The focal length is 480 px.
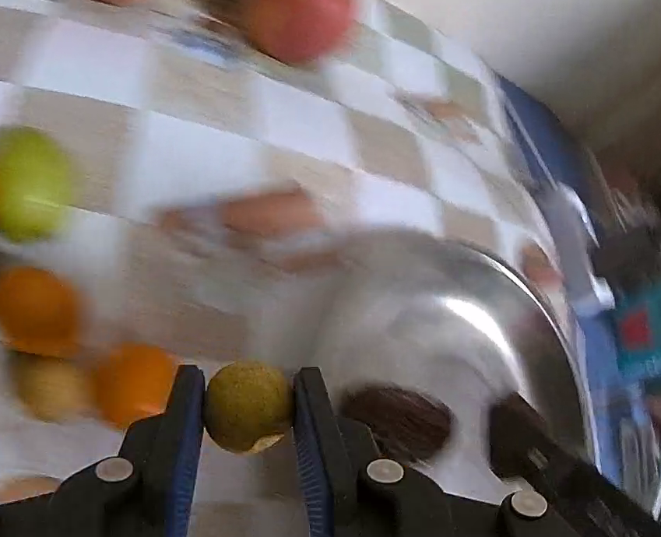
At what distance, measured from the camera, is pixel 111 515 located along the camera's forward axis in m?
0.066

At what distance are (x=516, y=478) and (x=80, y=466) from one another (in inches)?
6.98

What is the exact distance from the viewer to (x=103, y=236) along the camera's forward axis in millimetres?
193

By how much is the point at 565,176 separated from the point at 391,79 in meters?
0.279

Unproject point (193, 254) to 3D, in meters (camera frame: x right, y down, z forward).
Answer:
(-0.063, -0.007, 0.215)

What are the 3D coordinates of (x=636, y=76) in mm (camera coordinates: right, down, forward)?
(461, -265, 554)

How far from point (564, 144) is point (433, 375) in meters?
0.462

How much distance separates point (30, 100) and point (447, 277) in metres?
0.250

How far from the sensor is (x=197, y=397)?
0.344 ft

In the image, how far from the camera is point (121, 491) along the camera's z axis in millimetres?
69

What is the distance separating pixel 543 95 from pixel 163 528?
67.0 cm

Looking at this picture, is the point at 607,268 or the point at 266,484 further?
the point at 607,268

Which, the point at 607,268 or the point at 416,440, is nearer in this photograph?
the point at 416,440

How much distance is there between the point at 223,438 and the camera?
10.8cm

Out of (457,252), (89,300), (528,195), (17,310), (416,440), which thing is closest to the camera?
(17,310)

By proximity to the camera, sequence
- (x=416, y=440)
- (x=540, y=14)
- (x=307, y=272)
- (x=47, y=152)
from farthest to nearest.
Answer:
(x=540, y=14) → (x=307, y=272) → (x=416, y=440) → (x=47, y=152)

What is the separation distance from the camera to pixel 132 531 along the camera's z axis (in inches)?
2.54

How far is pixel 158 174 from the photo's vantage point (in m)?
0.217

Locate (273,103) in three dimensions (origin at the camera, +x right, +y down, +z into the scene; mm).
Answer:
(-32, -100, 278)

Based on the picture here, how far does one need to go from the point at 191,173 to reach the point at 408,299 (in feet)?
0.452

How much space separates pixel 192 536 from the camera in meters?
0.165

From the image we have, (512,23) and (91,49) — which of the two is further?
(512,23)

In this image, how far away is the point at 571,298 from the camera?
1.347 ft
